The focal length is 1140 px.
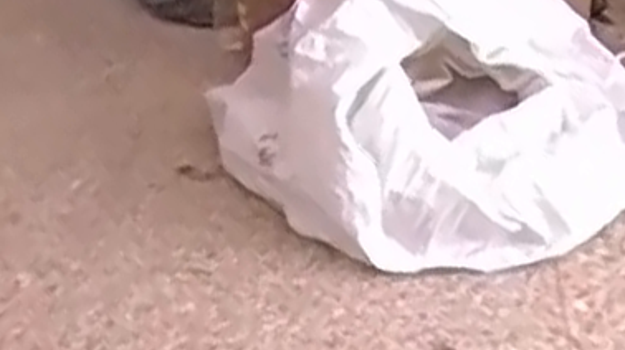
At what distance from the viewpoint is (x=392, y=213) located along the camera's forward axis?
134.0 centimetres

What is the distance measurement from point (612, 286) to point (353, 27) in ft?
1.49

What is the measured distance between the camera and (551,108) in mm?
1507

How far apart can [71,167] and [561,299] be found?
672 mm

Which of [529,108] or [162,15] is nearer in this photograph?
[529,108]

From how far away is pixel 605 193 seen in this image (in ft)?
4.73

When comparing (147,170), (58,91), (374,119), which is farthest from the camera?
(58,91)

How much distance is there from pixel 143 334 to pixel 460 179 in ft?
1.37

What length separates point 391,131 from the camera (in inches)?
54.10

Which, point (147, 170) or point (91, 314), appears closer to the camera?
point (91, 314)

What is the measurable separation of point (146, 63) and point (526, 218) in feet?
2.45

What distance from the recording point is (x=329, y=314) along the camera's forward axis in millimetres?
1301

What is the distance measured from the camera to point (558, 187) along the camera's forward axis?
4.592 ft

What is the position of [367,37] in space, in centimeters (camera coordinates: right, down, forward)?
(7.1, -17.7, 146.6)

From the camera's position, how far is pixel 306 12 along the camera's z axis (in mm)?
1475

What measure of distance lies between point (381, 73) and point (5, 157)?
517 mm

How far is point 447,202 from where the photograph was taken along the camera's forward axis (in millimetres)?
1348

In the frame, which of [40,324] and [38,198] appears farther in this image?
[38,198]

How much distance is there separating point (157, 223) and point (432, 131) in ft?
1.23

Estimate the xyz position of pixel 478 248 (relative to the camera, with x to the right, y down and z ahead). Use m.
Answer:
(0.199, 0.088, 1.379)

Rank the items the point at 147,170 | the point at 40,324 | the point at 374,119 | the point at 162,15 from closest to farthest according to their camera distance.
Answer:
the point at 40,324, the point at 374,119, the point at 147,170, the point at 162,15

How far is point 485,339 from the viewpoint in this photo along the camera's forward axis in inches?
49.92

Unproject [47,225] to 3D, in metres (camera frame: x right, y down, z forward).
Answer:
(-0.340, 0.065, 1.440)
